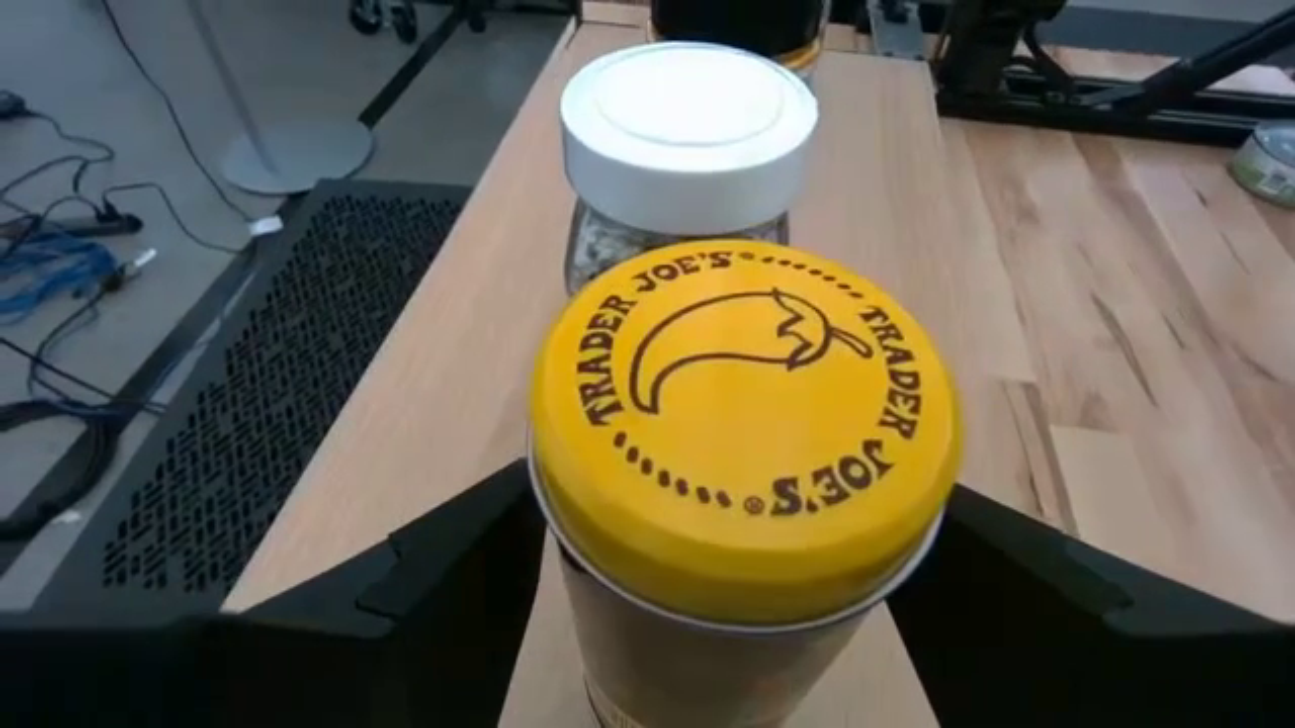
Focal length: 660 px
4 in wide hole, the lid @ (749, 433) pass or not yes
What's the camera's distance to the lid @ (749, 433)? Somewhere near 0.067 m.
